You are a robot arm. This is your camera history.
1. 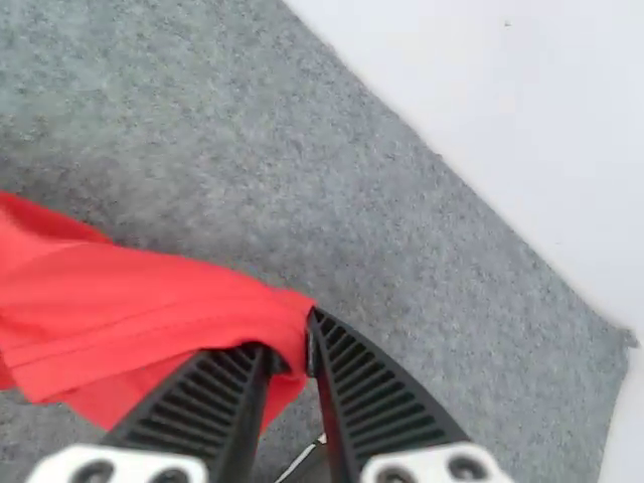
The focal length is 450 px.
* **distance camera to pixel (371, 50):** 39 cm
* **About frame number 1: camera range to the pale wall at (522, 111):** 37 cm
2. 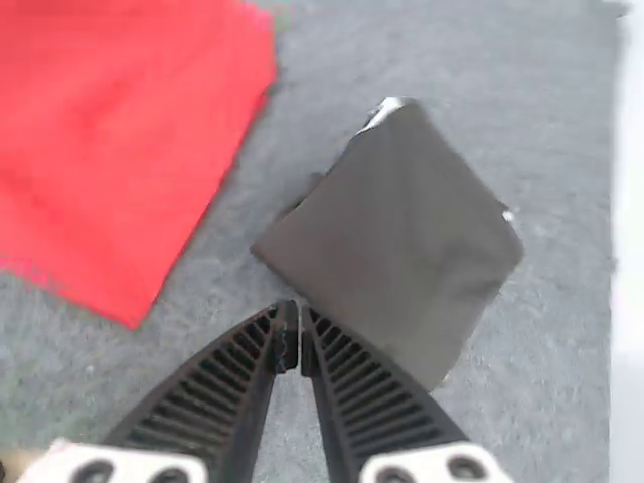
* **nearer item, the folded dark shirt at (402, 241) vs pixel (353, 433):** pixel (353, 433)
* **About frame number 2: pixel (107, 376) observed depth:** 26 cm
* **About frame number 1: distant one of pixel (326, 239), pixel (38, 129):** pixel (326, 239)
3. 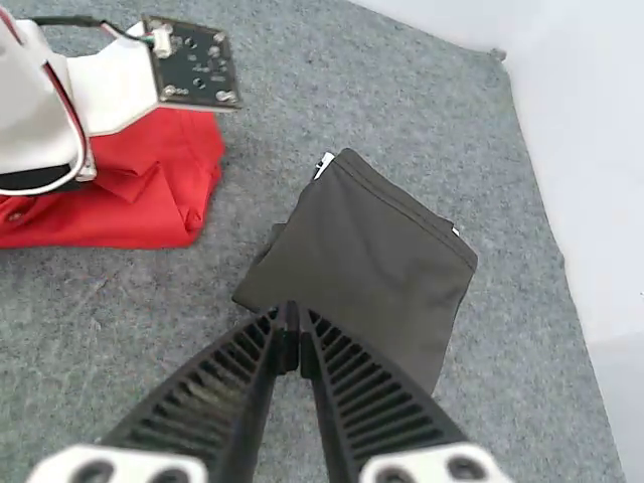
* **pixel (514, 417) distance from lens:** 42 cm
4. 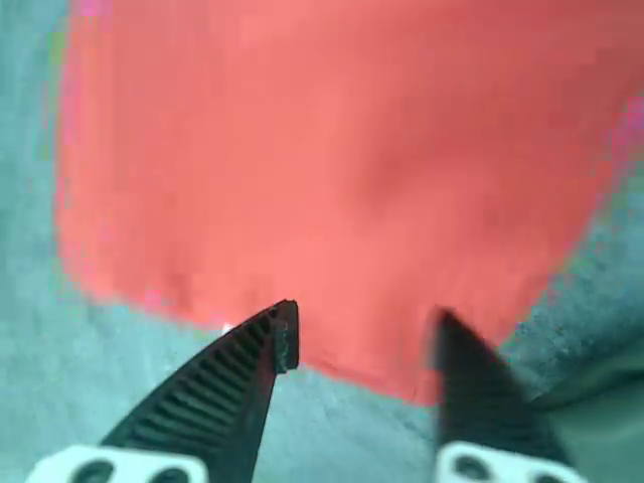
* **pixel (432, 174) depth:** 17 cm
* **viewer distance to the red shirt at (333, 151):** 17 cm
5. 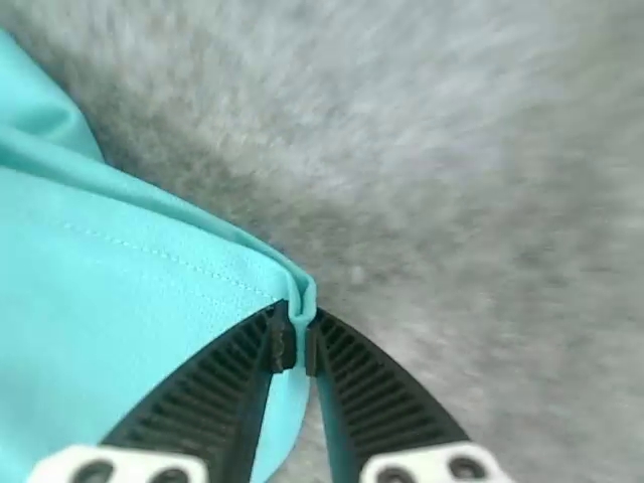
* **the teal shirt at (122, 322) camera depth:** 15 cm
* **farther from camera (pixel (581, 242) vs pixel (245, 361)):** pixel (581, 242)
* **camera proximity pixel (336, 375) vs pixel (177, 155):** pixel (336, 375)
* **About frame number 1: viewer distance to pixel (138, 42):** 32 cm
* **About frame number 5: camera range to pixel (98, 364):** 16 cm
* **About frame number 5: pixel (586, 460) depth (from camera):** 19 cm
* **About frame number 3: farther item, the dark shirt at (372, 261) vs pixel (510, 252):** pixel (510, 252)
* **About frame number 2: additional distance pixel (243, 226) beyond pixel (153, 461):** 24 cm
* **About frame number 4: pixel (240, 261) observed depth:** 19 cm
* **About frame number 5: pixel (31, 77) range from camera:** 13 cm
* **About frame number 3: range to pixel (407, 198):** 39 cm
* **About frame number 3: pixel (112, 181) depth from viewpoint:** 28 cm
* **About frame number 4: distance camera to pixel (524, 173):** 17 cm
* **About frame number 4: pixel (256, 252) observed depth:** 19 cm
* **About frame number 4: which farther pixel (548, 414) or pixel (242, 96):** pixel (548, 414)
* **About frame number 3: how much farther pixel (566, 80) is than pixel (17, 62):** 40 cm
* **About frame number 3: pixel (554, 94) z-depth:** 57 cm
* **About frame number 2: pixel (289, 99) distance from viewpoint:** 34 cm
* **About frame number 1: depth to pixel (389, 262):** 40 cm
